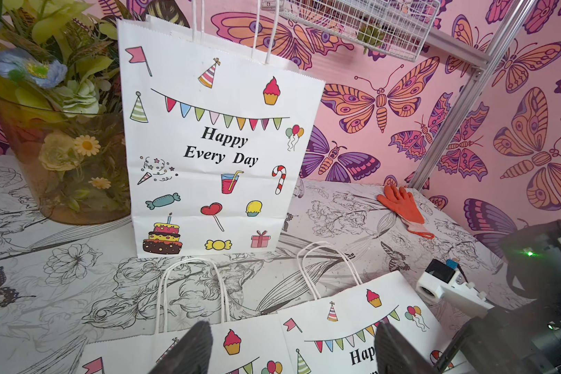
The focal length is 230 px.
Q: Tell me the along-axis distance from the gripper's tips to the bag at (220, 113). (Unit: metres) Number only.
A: 0.208
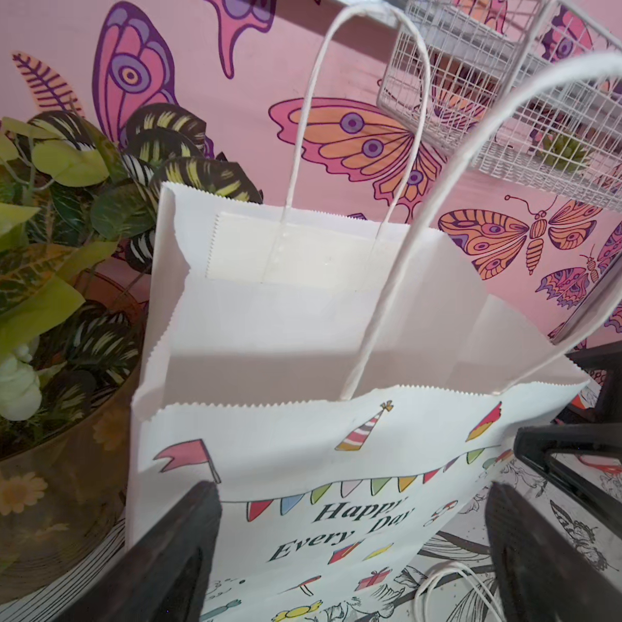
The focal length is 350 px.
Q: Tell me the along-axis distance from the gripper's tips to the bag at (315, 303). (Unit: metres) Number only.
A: 0.155
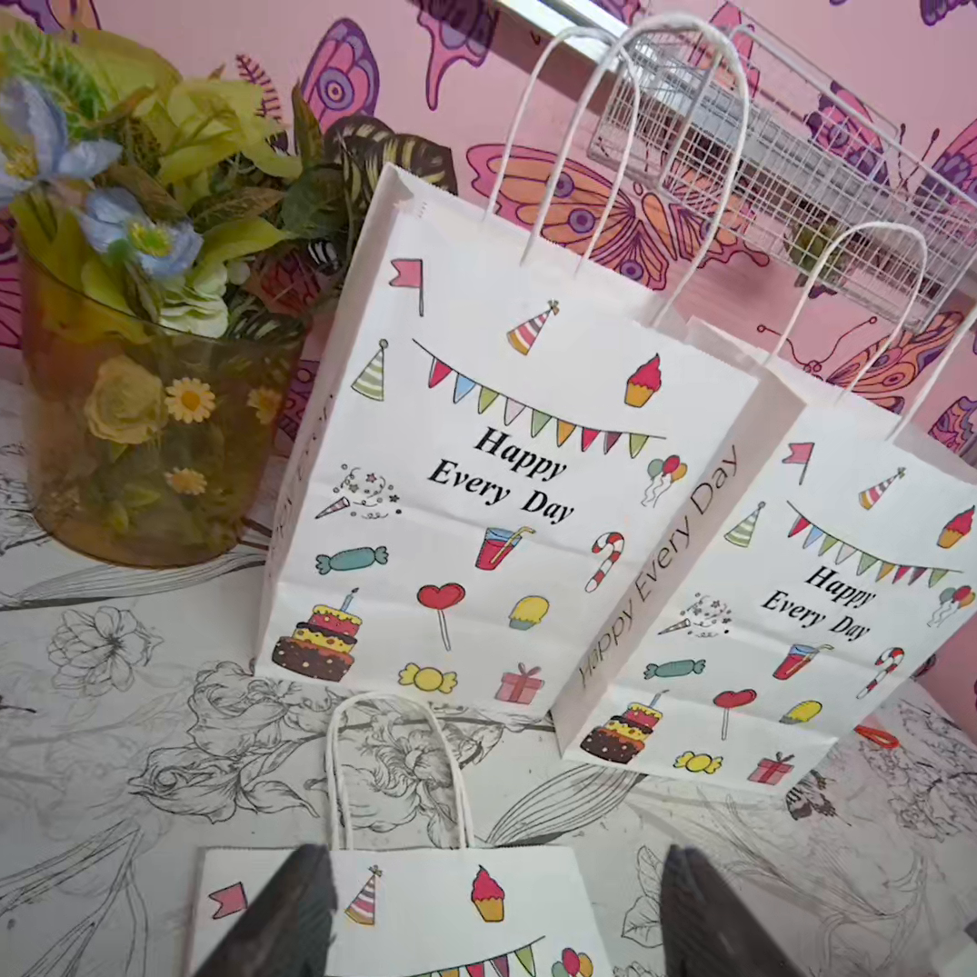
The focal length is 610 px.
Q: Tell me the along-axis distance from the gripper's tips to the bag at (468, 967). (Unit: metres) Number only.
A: 0.116
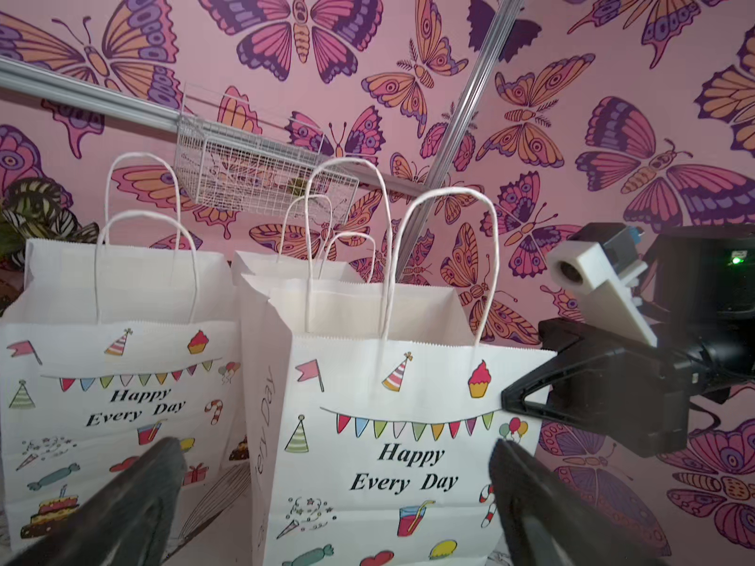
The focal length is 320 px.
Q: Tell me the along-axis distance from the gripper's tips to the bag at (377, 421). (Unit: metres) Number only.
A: 0.096
